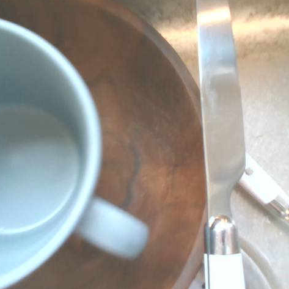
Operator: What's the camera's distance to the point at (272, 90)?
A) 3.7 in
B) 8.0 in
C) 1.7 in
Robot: B
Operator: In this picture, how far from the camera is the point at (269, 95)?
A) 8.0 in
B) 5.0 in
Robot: A
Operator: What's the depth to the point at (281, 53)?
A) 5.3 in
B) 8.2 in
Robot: B
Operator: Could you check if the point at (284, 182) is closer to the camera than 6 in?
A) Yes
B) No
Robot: B
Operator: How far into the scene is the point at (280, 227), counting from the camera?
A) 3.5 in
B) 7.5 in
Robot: B
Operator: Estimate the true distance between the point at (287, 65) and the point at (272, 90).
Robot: 0.7 in.
